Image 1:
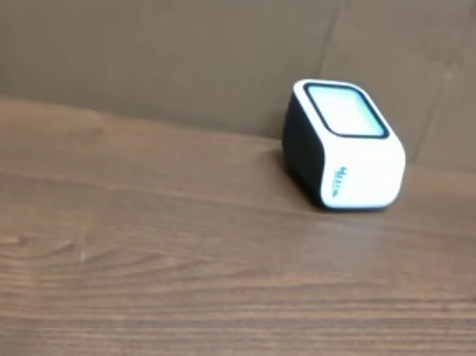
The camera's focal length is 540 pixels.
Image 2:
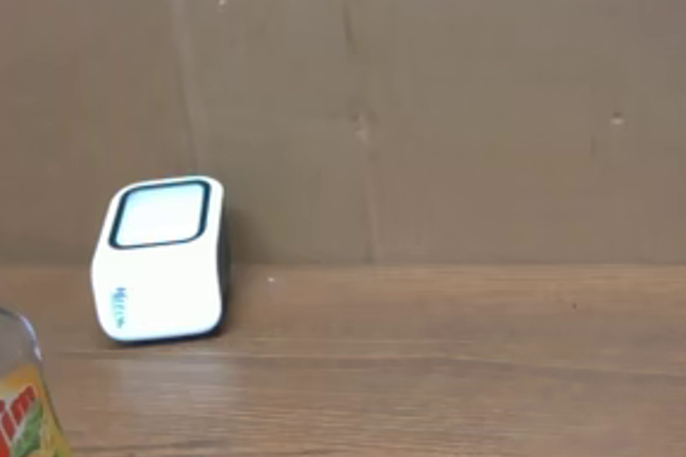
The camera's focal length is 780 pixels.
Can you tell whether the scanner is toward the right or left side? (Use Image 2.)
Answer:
Left.
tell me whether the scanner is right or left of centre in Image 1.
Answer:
Right.
